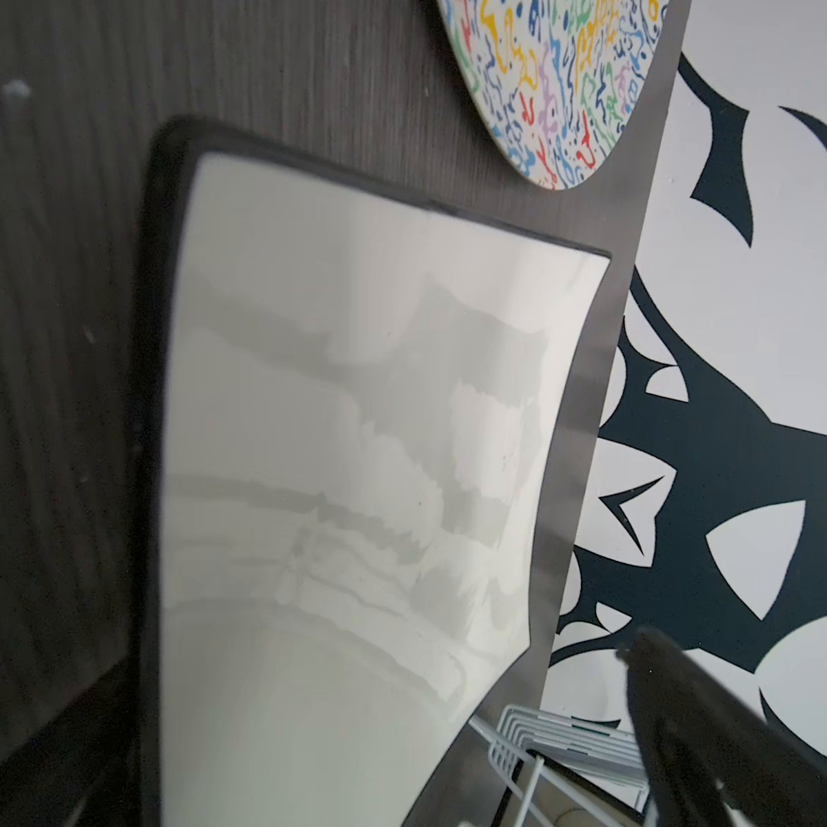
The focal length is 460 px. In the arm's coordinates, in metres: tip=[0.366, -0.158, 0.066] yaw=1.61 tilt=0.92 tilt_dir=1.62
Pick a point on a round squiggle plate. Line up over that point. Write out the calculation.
Round squiggle plate: pixel (559, 85)
Where the gripper would land: (231, 541)
Error right in the image: about 0.177 m
Error up in the image: about 0.112 m
Image right, in the arm's axes = (cos(yaw), sin(yaw)) = (cos(1.61), sin(1.61)) = (-0.039, 0.999)
Image up, in the arm's axes = (-sin(yaw), cos(yaw)) = (-0.999, -0.039)
Move = error right * image right + error up * image up = 0.177 * (-0.039, 0.999) + 0.112 * (-0.999, -0.039) = (-0.119, 0.172) m
New position = tip + move = (0.366, -0.158) + (-0.119, 0.172) = (0.247, 0.014) m
Distance to move = sqrt((-0.119)^2 + 0.172^2) = 0.209 m
Already lined up (within 0.02 m)? 0.209 >= 0.02, so no
